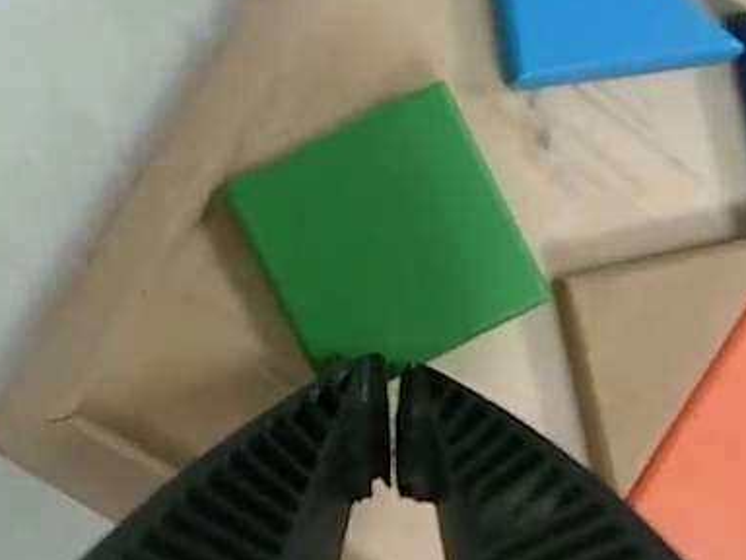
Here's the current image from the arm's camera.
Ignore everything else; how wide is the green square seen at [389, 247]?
Roughly 3.6 cm.
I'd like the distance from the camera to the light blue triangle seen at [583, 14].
Roughly 13.0 cm.
